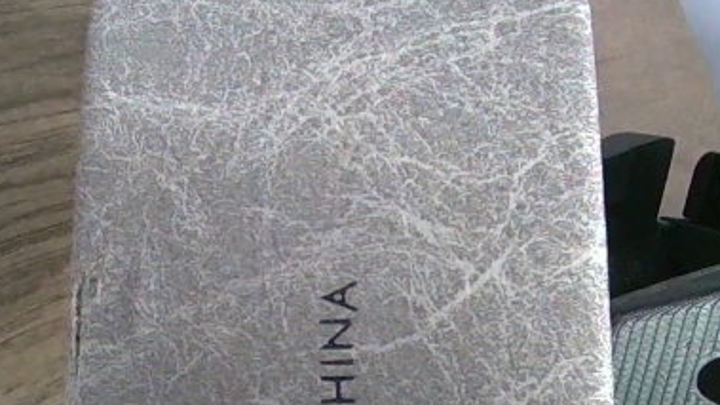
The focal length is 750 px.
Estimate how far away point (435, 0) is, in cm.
9.2
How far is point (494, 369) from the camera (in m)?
0.083
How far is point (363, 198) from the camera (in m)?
0.088
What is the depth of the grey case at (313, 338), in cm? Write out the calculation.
True size ≈ 6.2 cm
Endpoints: (73, 338), (608, 338)
Size in the image = 608 - 73 = 535 px
Distance = focal length * true size / size in the image = 750 * 6.2 / 535 = 8.7 cm
